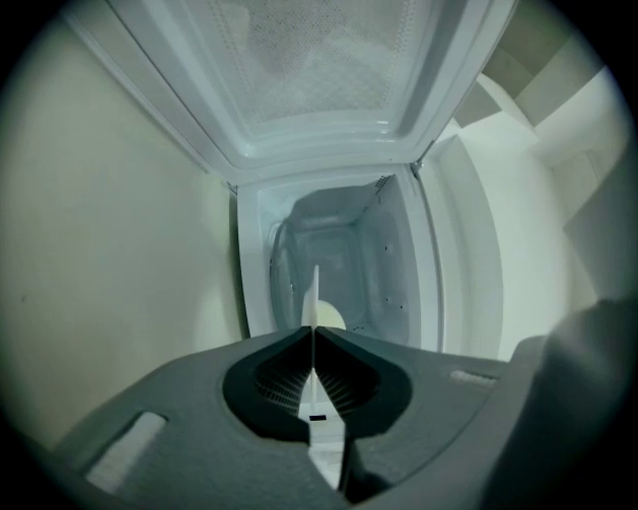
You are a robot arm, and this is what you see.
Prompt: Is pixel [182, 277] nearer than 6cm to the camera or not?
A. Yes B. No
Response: B

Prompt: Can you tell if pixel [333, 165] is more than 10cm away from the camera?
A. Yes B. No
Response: A

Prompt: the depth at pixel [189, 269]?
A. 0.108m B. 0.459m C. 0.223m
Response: A

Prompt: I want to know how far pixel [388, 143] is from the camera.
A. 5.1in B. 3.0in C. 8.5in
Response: A

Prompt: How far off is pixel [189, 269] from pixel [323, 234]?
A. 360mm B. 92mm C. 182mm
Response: A

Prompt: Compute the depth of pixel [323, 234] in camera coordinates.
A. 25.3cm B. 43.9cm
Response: B

